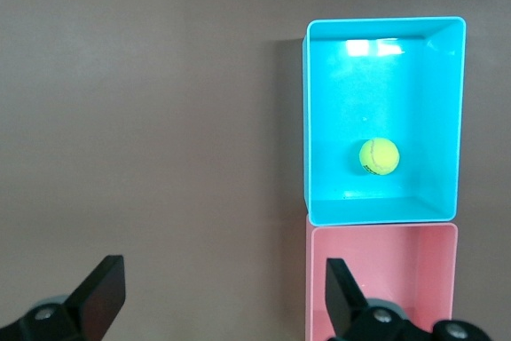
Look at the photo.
Would a 200 mm slot accommodate the yellow-green tennis ball widthwise? (yes/no) Yes
